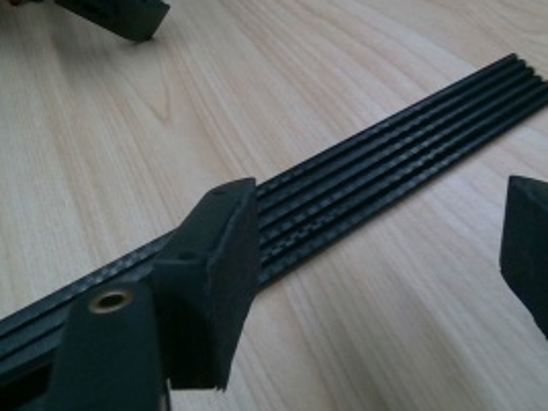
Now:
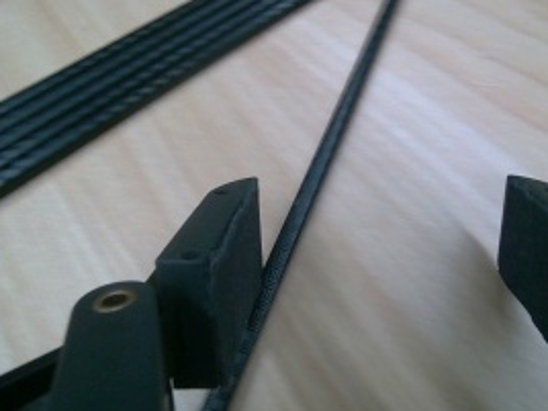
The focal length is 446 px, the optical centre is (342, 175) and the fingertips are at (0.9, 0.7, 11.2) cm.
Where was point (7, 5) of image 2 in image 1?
[172, 127]
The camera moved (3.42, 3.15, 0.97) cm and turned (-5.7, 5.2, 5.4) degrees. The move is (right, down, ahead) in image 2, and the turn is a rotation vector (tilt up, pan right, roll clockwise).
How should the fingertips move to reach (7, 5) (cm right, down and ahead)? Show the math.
Match in image 1: (172, 127)
Lens distortion: small
With the camera's turn undone = (172, 127) rotated by (5.7, -5.2, -5.4) degrees = (115, 98)
Shift in x = 115 − 7 = 108 px
Pixels from centre = 115 − 342 = -227 px
Depth = (focal length × move right − pixels from centre × move ahead) ÷ shift = (446 × 3.42 − (-227) × 0.97) ÷ 108 = (1525.32 − (-220.19)) ÷ 108 = 1745.51 ÷ 108 = 16.2 cm
Right of the camera ≈ -12.3 cm
Down from the camera ≈ -6.3 cm
From the fingertips = (right, down, depth) − fingertips = (-12.3, -6.3, 16.2) − (0.9, 0.7, 11.2) = (-13.2, -7.0, 5.0) cm
Between the fingers? no
